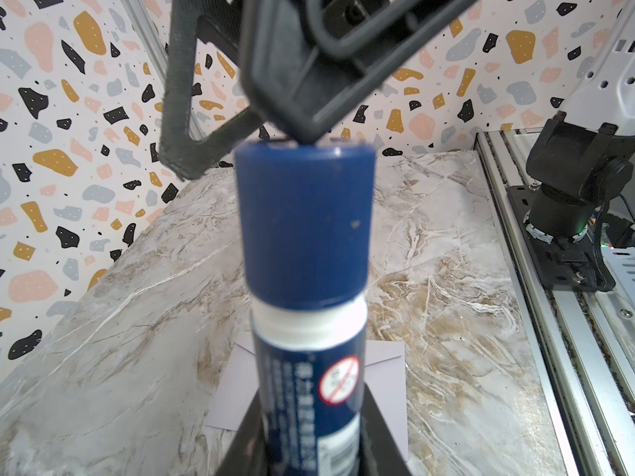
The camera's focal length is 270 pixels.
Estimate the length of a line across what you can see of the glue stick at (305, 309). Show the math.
Physical size: about 2.2 cm
Opposite edges: (251, 309), (367, 309)
Size in pixels = 367 - 251 = 116 px
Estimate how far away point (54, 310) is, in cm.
49.1
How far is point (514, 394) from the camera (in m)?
0.27
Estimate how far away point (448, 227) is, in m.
0.44
